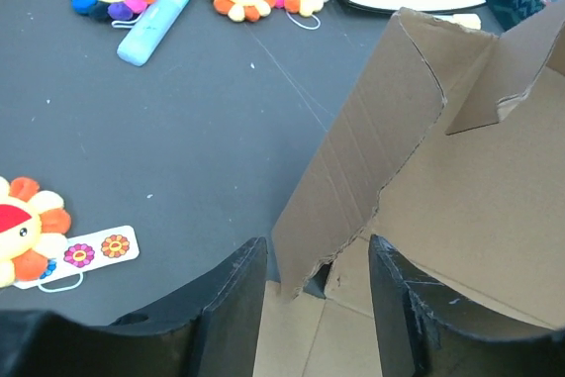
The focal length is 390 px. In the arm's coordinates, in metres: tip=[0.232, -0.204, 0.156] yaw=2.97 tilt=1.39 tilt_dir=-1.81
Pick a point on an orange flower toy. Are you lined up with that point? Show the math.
Orange flower toy: pixel (30, 220)
Going straight down, the gripper lands at: (252, 316)
Offset right in the image ≈ -0.143 m
Offset up in the image ≈ 0.043 m
Image right, in the arm's axes = (cos(yaw), sin(yaw)) = (cos(2.97), sin(2.97)) = (-0.985, 0.171)
Image up, in the arm's axes = (-sin(yaw), cos(yaw)) = (-0.171, -0.985)
Move = offset right × image right + offset up × image up = -0.143 × (-0.985, 0.171) + 0.043 × (-0.171, -0.985) = (0.134, -0.067) m
Goal = tip + move = (0.232, -0.204) + (0.134, -0.067) = (0.366, -0.271) m
Distance to move = √(0.134² + (-0.067)²) = 0.150 m
Lined up (within 0.02 m)? 0.150 ≥ 0.02, so no
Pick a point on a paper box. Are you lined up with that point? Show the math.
Paper box: pixel (472, 148)
Going straight down, the gripper lands at: (252, 316)
Offset right in the image ≈ 0.102 m
Offset up in the image ≈ 0.081 m
Image right, in the arm's axes = (cos(yaw), sin(yaw)) = (cos(2.97), sin(2.97)) = (-0.985, 0.171)
Image up, in the arm's axes = (-sin(yaw), cos(yaw)) = (-0.171, -0.985)
Move = offset right × image right + offset up × image up = 0.102 × (-0.985, 0.171) + 0.081 × (-0.171, -0.985) = (-0.114, -0.062) m
Goal = tip + move = (0.232, -0.204) + (-0.114, -0.062) = (0.118, -0.266) m
Distance to move = √((-0.114)² + (-0.062)²) = 0.130 m
Lined up (within 0.02 m)? 0.130 ≥ 0.02, so no
